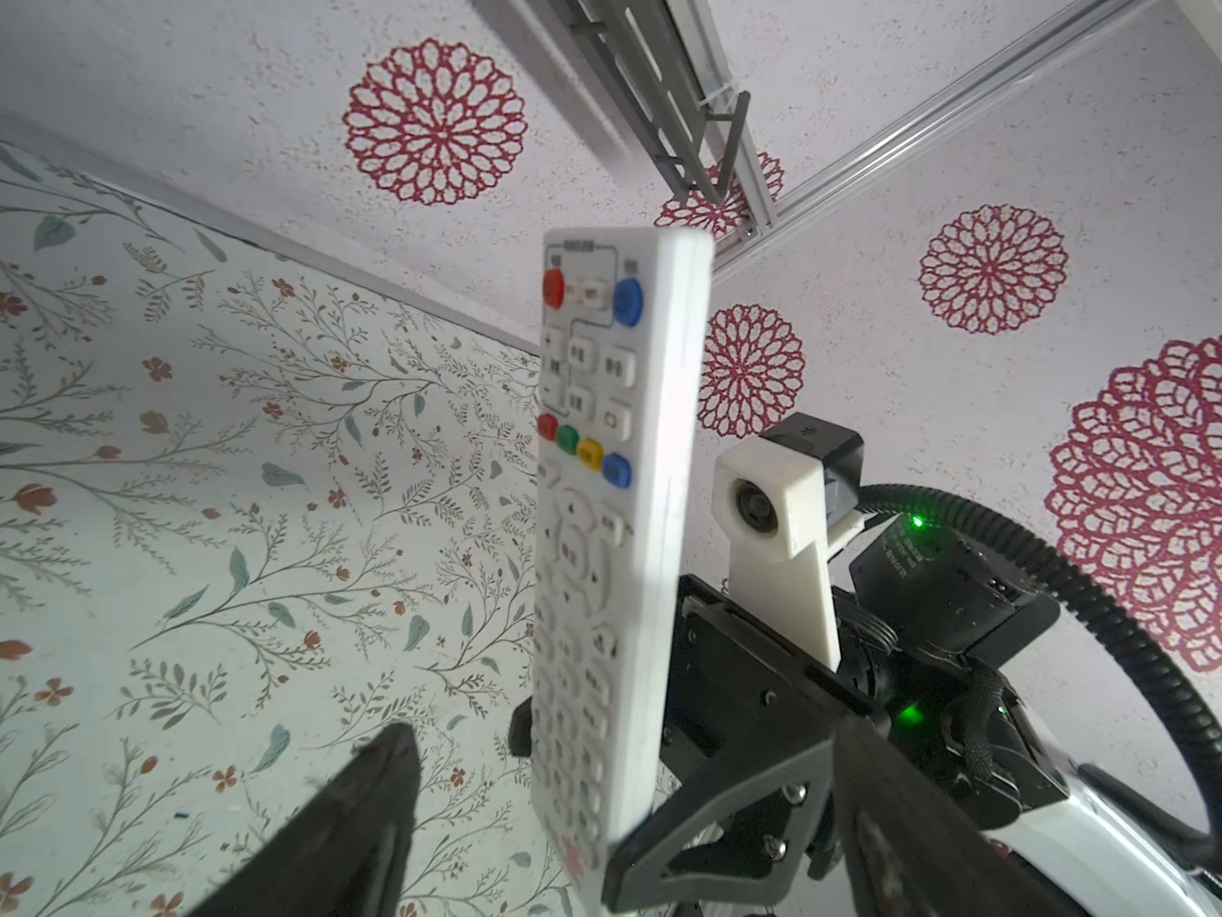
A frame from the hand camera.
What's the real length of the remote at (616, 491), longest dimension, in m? Around 0.151 m.
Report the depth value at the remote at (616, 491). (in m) Around 0.115 m.
